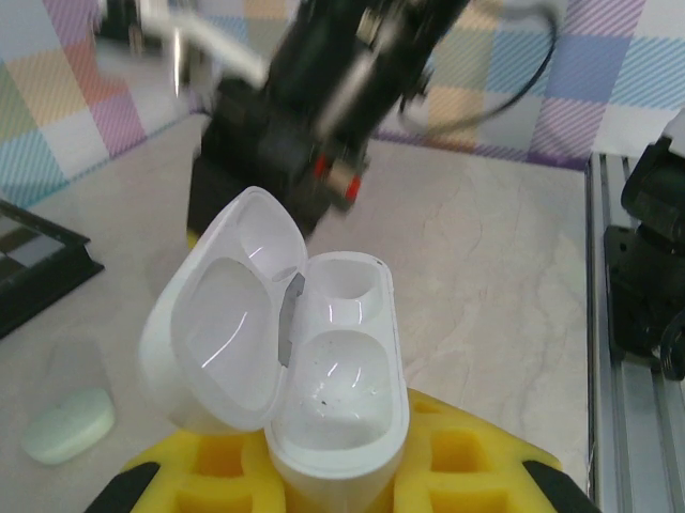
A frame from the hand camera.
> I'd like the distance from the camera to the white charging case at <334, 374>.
about 2.7 inches
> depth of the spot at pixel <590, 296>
about 16.3 inches
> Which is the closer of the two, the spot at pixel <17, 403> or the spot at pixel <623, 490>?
the spot at pixel <623, 490>
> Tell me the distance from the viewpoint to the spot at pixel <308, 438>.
about 2.3 inches
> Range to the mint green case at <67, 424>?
about 11.8 inches
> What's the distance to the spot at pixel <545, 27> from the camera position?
about 23.1 inches
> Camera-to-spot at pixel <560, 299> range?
about 16.3 inches
